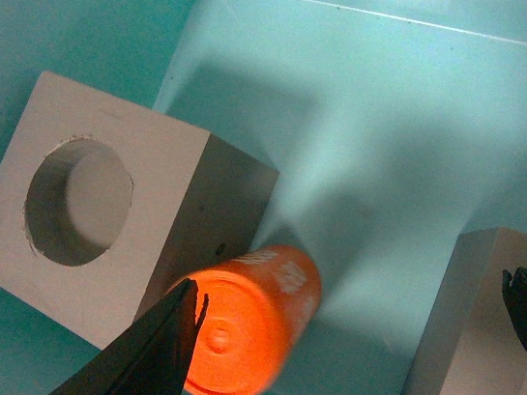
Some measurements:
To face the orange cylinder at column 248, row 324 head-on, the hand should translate 2.7 cm left and 3.1 cm down.
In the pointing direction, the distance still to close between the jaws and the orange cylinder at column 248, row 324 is 1.3 cm.
